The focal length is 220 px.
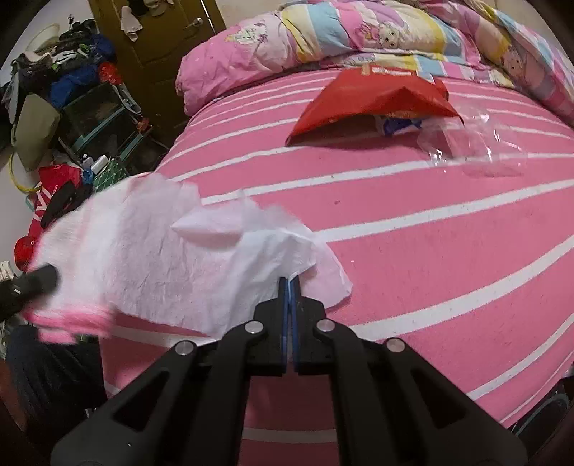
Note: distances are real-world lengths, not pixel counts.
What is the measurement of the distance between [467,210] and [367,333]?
0.12m

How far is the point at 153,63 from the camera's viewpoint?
3.402ft

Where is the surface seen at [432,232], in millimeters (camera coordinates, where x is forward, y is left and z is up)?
(126, -97, -1)

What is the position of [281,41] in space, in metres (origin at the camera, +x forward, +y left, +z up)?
(0.391, 0.017, 0.461)

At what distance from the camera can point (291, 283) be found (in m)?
0.11

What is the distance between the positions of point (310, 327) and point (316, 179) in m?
0.14

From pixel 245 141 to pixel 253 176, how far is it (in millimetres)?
84

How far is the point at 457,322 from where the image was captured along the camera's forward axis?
9.0cm

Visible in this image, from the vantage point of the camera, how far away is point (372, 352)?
0.220 ft

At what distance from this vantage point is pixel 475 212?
0.12 meters

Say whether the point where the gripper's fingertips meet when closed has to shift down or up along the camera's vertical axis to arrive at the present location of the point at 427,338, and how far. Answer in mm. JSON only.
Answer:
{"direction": "down", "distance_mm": 22}

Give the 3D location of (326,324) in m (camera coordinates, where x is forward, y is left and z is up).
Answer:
(0.078, -0.014, -0.035)

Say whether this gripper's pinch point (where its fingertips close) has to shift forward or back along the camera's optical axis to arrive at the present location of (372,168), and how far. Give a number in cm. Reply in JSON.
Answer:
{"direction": "forward", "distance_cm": 5.3}

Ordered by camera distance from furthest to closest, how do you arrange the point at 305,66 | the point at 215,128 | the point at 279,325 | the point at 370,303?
the point at 305,66
the point at 215,128
the point at 370,303
the point at 279,325

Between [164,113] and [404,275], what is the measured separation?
1.91 metres

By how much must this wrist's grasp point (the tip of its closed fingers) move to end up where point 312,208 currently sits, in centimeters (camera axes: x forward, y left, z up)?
(3.7, -1.7, 5.3)

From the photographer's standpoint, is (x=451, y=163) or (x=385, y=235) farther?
(x=451, y=163)

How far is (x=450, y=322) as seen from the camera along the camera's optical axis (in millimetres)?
92

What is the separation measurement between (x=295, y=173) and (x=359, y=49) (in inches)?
17.41

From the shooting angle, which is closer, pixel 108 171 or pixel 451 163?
pixel 451 163

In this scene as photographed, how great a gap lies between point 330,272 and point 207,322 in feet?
0.25

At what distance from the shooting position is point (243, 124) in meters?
0.30

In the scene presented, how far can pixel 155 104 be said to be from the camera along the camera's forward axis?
130.7 centimetres

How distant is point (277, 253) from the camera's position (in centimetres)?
12.0

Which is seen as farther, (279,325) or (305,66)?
(305,66)

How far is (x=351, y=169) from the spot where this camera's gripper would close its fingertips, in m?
0.12

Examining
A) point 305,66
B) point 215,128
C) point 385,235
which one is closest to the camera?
point 385,235
